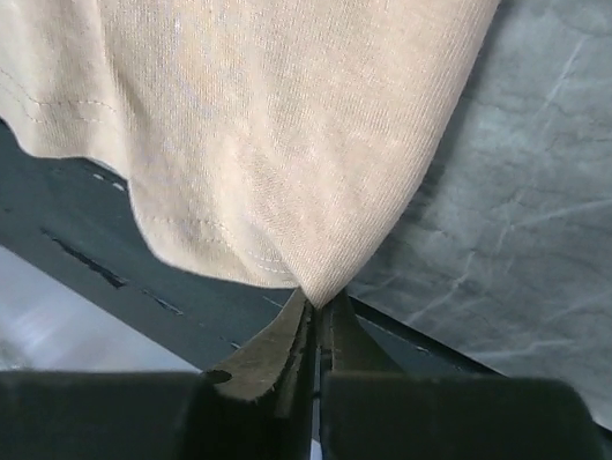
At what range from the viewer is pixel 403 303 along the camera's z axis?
0.134 m

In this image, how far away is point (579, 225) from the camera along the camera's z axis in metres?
0.089

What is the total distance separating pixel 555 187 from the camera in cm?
8.7

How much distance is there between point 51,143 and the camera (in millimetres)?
170

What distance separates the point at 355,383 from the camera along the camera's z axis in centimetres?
3.3

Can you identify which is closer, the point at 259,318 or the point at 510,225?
the point at 510,225

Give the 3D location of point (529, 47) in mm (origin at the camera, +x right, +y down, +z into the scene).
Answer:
(38, -31, 75)

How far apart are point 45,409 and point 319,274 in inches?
3.57

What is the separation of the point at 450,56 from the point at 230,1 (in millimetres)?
50

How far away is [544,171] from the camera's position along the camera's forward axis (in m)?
0.087

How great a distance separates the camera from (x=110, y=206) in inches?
7.67

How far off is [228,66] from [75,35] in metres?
0.057

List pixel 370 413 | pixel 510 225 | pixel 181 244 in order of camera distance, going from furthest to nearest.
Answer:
pixel 181 244, pixel 510 225, pixel 370 413

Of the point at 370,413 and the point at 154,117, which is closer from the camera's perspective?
the point at 370,413

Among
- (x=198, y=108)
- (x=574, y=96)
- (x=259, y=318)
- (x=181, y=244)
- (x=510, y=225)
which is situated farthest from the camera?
(x=259, y=318)

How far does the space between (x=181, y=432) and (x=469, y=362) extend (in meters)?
0.120

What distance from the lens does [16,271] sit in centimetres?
33.0

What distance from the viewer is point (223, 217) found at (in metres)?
0.141

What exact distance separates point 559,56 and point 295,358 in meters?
0.070

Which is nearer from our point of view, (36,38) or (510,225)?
(510,225)

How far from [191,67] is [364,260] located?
0.066 m

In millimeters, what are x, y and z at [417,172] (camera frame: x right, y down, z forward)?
(24, -12, 98)

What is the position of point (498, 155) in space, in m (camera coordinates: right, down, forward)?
(0.039, -0.015, 0.090)
